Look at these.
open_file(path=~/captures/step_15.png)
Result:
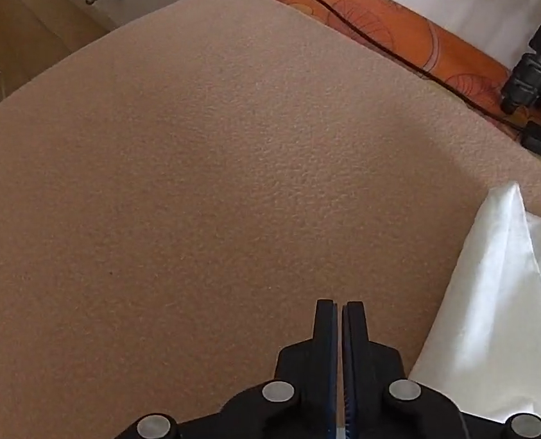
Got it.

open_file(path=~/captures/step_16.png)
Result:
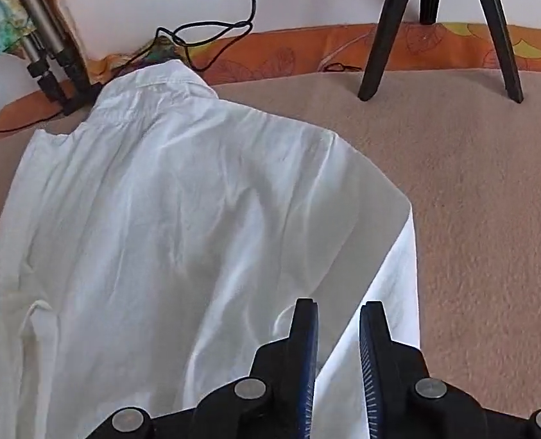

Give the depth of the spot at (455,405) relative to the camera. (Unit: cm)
6.5 centimetres.
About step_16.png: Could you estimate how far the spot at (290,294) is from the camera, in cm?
21.3 centimetres.
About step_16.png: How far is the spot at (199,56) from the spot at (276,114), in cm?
15.3 centimetres.
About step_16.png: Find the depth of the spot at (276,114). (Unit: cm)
32.5 centimetres.
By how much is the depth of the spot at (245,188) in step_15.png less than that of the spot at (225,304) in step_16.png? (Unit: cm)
4.6 centimetres.
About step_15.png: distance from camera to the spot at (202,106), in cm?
20.0 centimetres.
